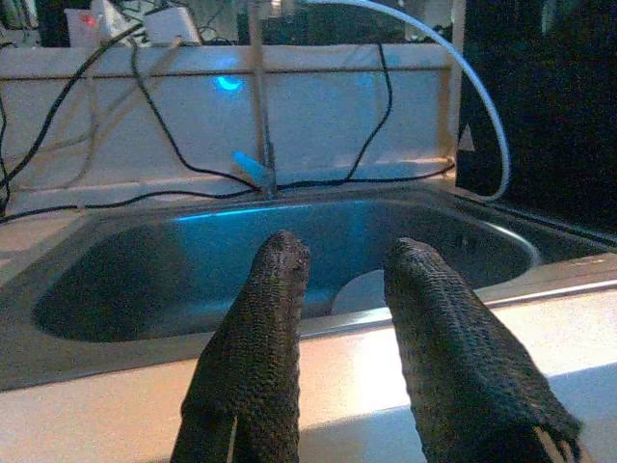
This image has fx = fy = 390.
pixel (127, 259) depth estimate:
48 cm.
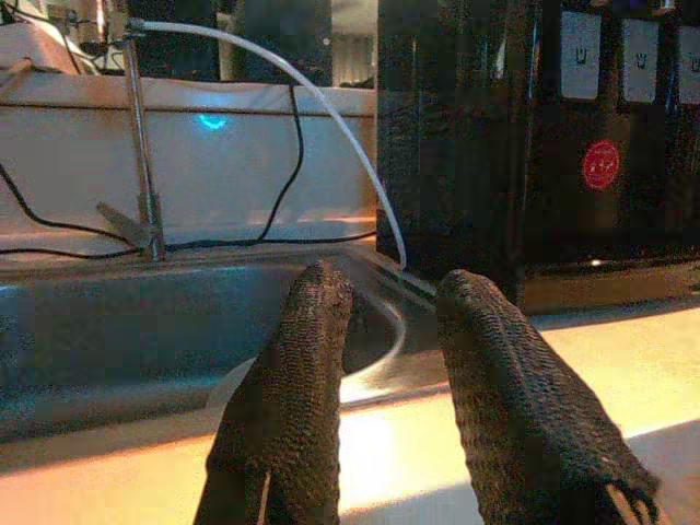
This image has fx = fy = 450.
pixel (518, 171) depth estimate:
34 cm.
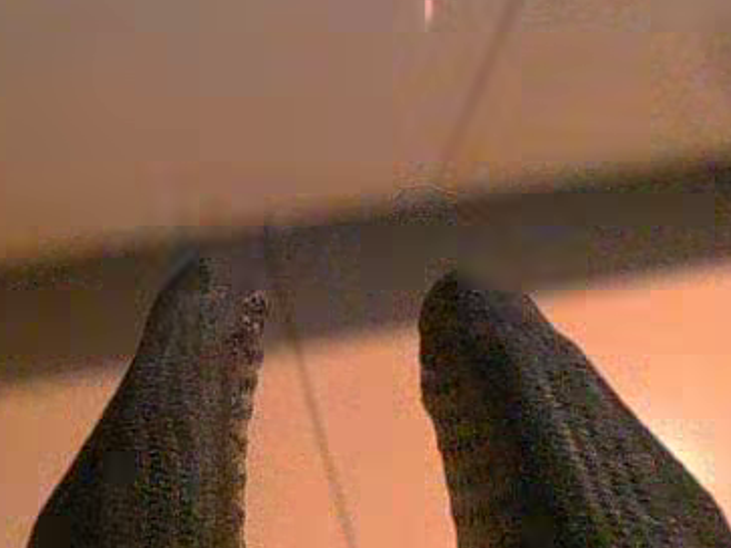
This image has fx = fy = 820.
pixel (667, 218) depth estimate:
91 cm.
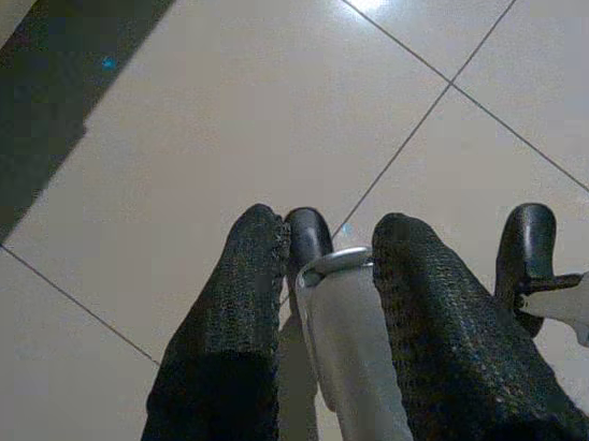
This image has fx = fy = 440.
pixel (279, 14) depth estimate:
59 cm.
